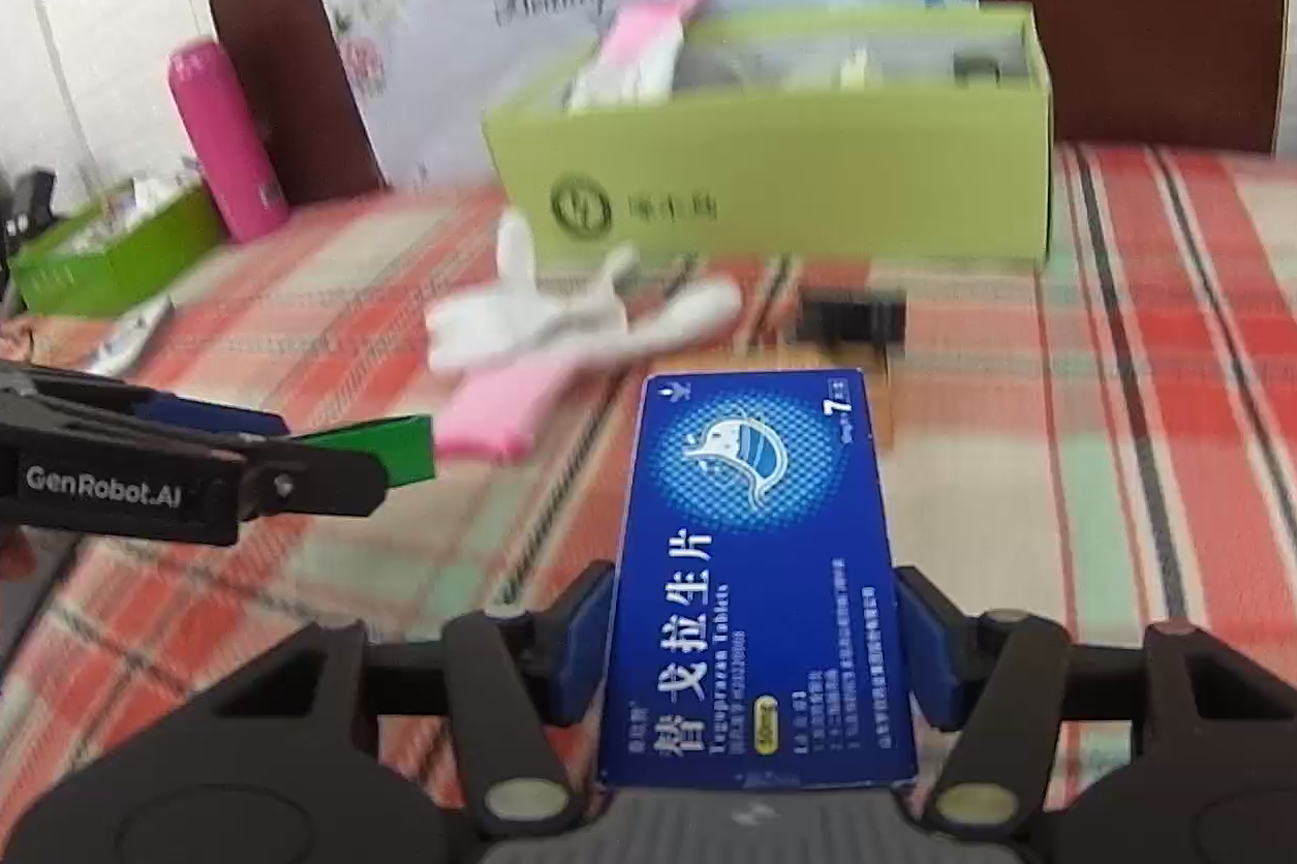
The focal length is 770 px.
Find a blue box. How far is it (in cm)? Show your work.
Location: (758, 550)
Opposite edges: (616, 584), (896, 578)
Apparent span = sqrt((896 - 616)^2 + (584 - 578)^2) = 280 px
Physical span: about 4.6 cm
Depth = focal length * physical span / apparent span = 770 * 4.6 / 280 = 12.6 cm
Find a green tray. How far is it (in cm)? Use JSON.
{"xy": [120, 253], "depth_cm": 48.7}
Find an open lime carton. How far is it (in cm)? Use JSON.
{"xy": [802, 177], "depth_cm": 34.1}
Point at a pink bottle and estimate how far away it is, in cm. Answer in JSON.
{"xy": [228, 136], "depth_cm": 53.6}
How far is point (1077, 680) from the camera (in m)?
0.08
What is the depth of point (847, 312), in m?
0.26
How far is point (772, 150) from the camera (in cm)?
33.6
